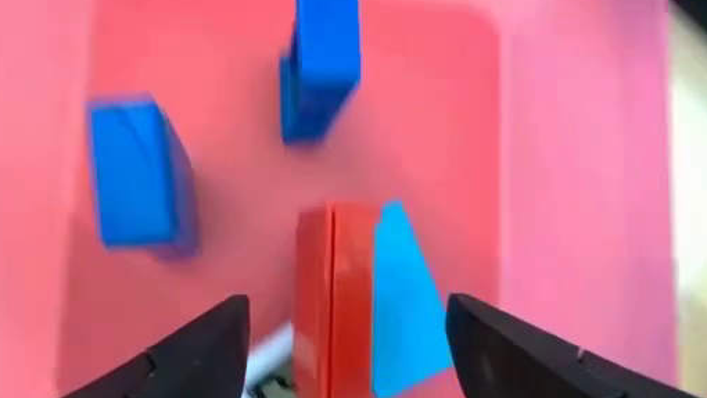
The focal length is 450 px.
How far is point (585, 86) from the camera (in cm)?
19.5
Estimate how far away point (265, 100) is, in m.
0.17
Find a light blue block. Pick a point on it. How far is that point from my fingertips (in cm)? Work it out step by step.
Where the fingertips would meet: at (355, 314), depth: about 10.9 cm
Light blue block: at (408, 312), depth: about 15.6 cm
Forward = object depth - fingertip depth = 15.6 - 10.9 = 4.7 cm
Right of the fingertips: about 2.3 cm
Down from the fingertips: about 0.8 cm
Distance = sqrt(forward^2 + right^2 + down^2) = sqrt(4.7^2 + 2.3^2 + 0.8^2) = 5.3 cm
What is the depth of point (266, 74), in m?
0.18
